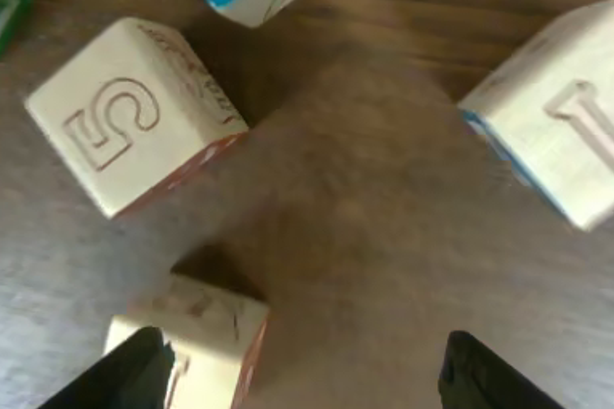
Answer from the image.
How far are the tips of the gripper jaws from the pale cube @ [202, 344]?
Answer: 0.027 m
